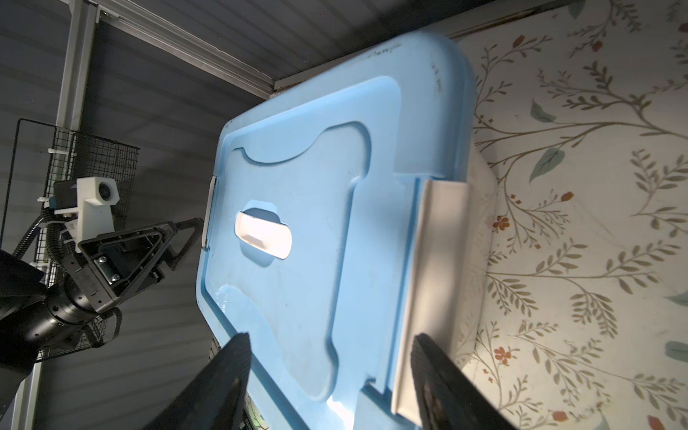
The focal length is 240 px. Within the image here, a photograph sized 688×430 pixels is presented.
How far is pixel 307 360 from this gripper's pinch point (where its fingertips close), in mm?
75

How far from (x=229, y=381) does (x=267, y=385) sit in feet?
0.438

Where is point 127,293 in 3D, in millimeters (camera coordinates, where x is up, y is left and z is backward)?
(-81, 207, -246)

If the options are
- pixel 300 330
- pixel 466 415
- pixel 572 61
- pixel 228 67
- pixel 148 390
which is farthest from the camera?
pixel 148 390

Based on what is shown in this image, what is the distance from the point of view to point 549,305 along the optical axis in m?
0.202

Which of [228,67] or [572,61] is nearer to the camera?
[572,61]

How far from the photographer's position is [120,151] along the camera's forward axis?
0.527 m

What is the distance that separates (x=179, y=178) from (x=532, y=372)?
0.726 metres

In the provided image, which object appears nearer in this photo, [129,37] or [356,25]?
[356,25]

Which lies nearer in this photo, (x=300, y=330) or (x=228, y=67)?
(x=300, y=330)

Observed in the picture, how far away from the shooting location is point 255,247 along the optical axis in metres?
0.219

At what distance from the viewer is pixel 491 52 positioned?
25.9 centimetres

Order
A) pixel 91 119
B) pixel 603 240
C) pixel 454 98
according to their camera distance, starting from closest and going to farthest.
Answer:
1. pixel 454 98
2. pixel 603 240
3. pixel 91 119

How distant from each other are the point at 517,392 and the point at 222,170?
1.248 ft

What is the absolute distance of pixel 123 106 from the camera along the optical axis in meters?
0.524

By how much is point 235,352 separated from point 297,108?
0.543 ft

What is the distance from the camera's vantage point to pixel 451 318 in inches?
3.96

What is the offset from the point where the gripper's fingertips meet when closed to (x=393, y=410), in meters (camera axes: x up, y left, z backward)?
(-0.031, -0.028, -0.010)

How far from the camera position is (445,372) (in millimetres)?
73

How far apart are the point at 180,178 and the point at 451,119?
0.678 meters

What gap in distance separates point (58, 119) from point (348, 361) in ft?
2.161

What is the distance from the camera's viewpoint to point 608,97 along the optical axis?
0.626 feet

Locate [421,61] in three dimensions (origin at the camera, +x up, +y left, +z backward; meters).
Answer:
(0.066, -0.043, -0.116)

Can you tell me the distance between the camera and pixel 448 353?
99 mm

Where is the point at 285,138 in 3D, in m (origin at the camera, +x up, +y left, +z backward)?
(0.057, 0.039, -0.207)

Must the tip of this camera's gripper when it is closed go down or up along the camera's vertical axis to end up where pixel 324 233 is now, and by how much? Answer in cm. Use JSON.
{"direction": "up", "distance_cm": 3.6}

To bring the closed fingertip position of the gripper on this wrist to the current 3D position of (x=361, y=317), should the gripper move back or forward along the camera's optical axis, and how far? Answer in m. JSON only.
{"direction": "forward", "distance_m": 0.034}
